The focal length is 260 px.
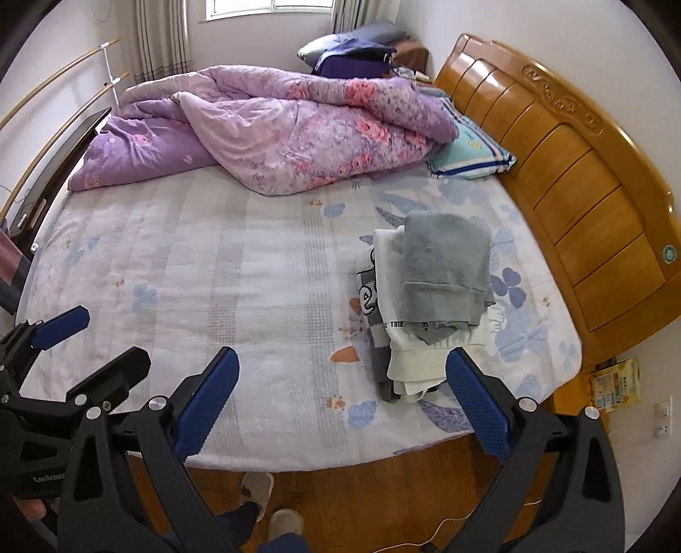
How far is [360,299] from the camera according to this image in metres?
0.618

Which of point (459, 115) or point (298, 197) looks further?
point (459, 115)

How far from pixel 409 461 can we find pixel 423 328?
74.9 centimetres

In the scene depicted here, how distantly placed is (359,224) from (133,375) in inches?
27.21

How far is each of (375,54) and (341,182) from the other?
5.293 ft

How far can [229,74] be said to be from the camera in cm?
91.3

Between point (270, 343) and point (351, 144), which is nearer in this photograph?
point (270, 343)

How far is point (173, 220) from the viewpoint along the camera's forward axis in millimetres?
649

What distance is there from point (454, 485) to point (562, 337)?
2.411ft

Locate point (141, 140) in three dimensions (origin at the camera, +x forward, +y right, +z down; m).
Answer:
(0.706, -0.822, -0.554)

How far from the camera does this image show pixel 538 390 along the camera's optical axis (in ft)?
1.790

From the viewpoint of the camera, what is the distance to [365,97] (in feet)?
2.348

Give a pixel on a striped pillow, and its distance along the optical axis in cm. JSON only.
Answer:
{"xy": [473, 155], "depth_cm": 89.5}

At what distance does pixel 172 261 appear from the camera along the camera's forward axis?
588mm

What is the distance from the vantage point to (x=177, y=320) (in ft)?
1.702

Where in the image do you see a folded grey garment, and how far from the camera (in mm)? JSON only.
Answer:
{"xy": [445, 272], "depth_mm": 427}

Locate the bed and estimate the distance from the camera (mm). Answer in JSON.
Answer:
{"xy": [191, 276], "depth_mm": 577}

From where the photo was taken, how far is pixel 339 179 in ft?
2.700

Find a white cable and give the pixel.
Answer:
[438,527]

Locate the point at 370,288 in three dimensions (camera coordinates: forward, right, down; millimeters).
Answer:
(552, 55, 22)

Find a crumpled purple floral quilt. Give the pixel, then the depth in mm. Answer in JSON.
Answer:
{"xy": [276, 132], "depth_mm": 731}

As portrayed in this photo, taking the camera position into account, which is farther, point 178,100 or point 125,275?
point 178,100

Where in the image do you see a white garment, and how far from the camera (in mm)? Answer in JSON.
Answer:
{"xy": [408, 353], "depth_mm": 463}
